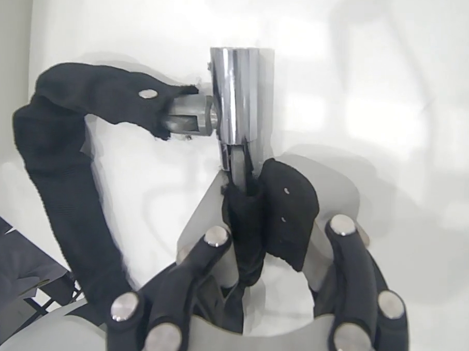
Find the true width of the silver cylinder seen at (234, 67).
1.6 cm
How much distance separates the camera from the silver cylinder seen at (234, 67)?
8.3 cm
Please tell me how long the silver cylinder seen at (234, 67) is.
3.3 cm
